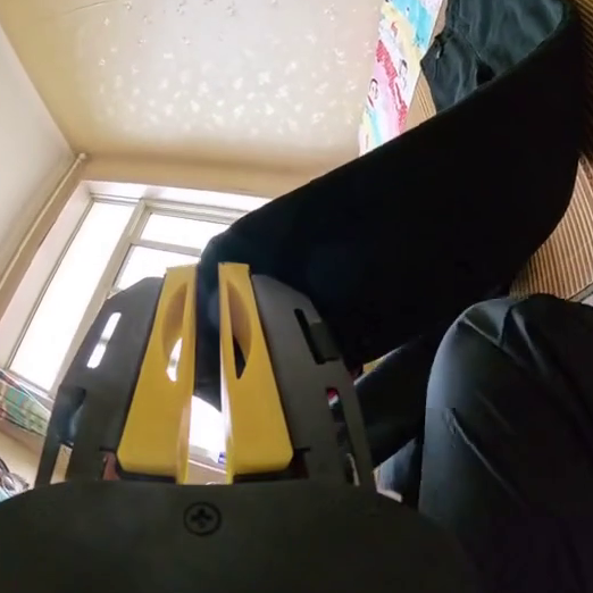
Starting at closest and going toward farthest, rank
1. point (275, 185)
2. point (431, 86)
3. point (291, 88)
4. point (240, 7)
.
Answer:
point (431, 86)
point (240, 7)
point (291, 88)
point (275, 185)

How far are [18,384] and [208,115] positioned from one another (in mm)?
2190

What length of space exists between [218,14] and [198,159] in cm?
117.5

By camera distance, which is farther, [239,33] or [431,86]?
[239,33]

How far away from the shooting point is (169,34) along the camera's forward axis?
1.313 metres

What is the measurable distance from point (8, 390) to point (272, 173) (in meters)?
2.355

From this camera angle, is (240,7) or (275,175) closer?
(240,7)

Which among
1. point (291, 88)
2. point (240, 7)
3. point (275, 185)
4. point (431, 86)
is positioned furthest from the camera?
point (275, 185)

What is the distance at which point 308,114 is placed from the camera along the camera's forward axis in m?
1.788

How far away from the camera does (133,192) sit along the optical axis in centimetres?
229.2

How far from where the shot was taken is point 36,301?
1965mm

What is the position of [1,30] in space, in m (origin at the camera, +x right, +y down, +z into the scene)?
(-1.896, -1.917, 1.042)

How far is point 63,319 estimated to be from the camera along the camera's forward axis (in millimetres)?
1947

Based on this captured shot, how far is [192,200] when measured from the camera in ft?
7.525

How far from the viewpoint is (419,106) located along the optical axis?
800mm

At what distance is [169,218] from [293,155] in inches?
43.21

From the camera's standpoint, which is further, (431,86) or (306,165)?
(306,165)

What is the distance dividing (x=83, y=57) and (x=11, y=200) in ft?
4.244

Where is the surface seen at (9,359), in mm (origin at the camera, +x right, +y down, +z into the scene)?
(-2176, 554, 1763)

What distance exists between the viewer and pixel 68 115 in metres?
1.853

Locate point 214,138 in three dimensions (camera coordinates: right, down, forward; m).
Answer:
(-0.539, -1.131, 2.041)

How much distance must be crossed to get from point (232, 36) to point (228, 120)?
0.613 m

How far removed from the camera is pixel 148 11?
3.838ft
